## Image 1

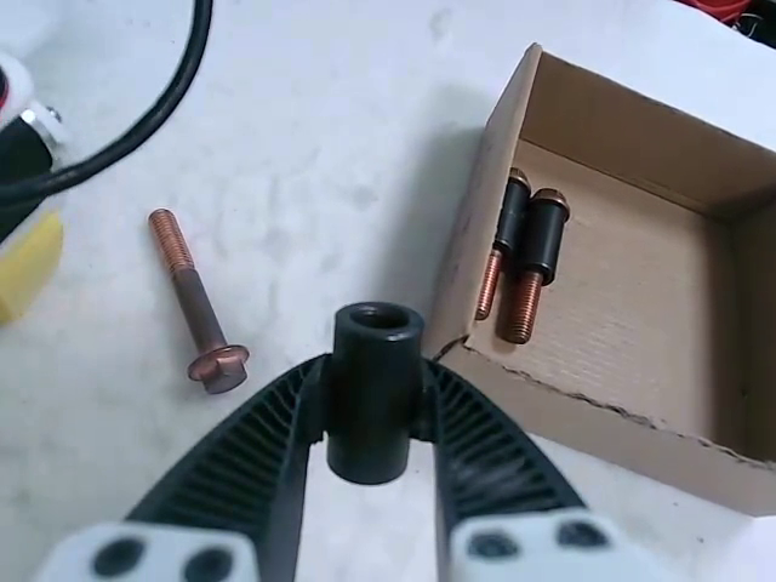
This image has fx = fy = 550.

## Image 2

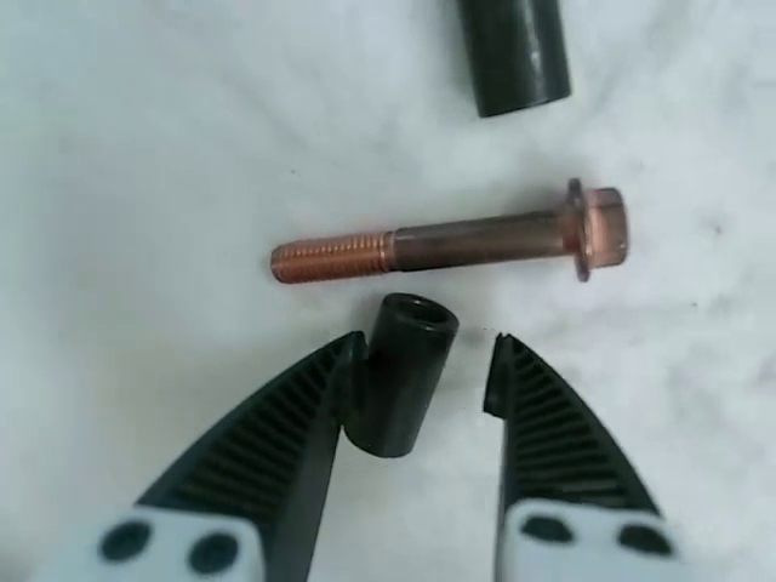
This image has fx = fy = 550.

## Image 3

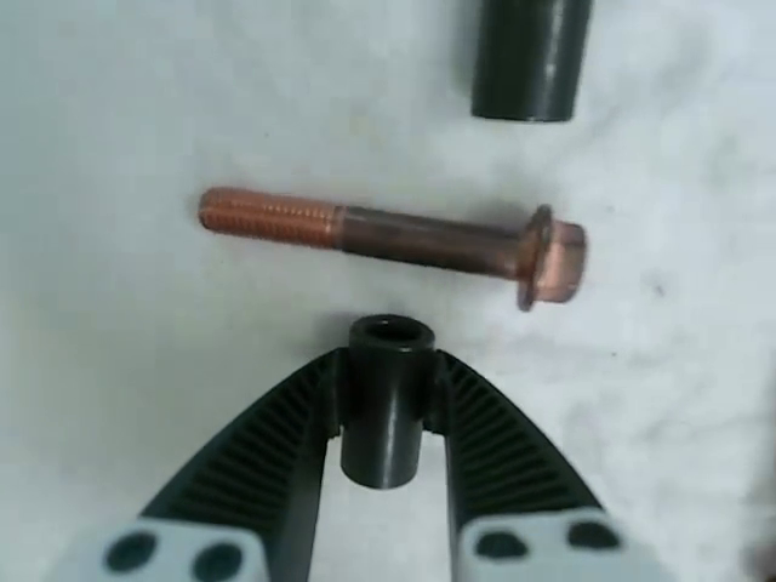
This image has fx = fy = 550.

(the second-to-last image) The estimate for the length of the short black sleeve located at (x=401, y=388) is 39 millimetres.
